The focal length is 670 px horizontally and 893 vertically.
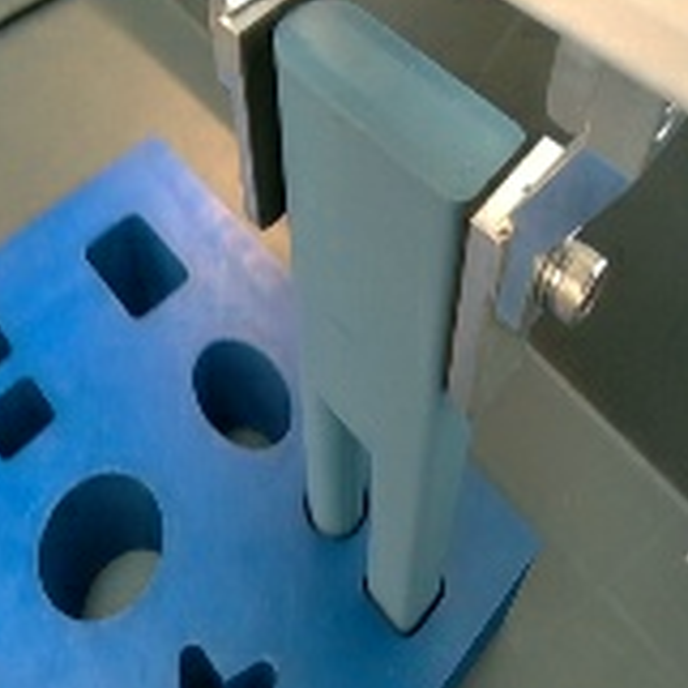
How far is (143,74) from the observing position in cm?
42.7

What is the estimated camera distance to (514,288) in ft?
0.357

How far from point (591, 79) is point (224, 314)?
7.90 inches

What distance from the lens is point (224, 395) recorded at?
289 mm

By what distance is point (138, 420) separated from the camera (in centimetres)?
25.1

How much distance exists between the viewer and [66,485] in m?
0.237

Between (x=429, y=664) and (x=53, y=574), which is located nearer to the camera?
(x=429, y=664)

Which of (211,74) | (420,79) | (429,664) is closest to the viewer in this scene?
(420,79)

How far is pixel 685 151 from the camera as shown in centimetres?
25.9

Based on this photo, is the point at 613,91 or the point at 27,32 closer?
the point at 613,91

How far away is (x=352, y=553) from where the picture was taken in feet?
0.751

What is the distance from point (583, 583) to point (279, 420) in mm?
139

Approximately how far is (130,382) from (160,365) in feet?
0.041

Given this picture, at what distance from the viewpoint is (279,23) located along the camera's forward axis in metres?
0.129

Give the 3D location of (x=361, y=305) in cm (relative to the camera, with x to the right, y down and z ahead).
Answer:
(0.4, -0.6, 14.2)

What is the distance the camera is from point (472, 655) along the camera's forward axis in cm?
23.2

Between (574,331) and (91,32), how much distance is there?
0.337m

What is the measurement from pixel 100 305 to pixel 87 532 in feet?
0.231

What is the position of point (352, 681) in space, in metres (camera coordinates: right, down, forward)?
(0.003, 0.081, 0.208)

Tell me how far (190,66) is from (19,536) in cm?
27.5

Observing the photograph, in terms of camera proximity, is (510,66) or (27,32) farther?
(27,32)

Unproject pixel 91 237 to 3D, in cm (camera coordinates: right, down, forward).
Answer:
(-11.0, -3.5, 29.3)

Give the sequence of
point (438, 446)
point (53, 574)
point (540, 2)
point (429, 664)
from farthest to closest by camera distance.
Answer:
point (53, 574) > point (429, 664) > point (438, 446) > point (540, 2)
